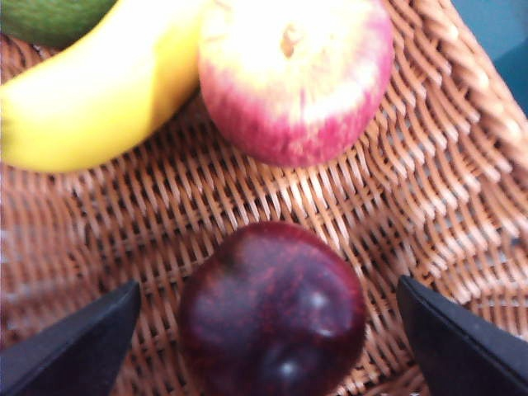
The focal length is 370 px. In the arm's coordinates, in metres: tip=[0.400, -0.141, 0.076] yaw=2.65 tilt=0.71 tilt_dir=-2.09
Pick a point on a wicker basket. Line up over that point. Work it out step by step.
Wicker basket: pixel (461, 207)
Where the gripper would land: (273, 288)
Error right in the image ≈ 0.073 m
Error up in the image ≈ 0.032 m
Image right, in the arm's axes = (cos(yaw), sin(yaw)) = (cos(2.65), sin(2.65)) = (-0.882, 0.472)
Image up, in the arm's axes = (-sin(yaw), cos(yaw)) = (-0.472, -0.882)
Move = error right · image right + error up · image up = 0.073 · (-0.882, 0.472) + 0.032 · (-0.472, -0.882) = (-0.079, 0.006) m
New position = tip + move = (0.400, -0.141) + (-0.079, 0.006) = (0.321, -0.135) m
Distance to move = √((-0.079)² + 0.006²) = 0.079 m
Lined up before moving (within 0.02 m)? 0.079 ≥ 0.02, so no
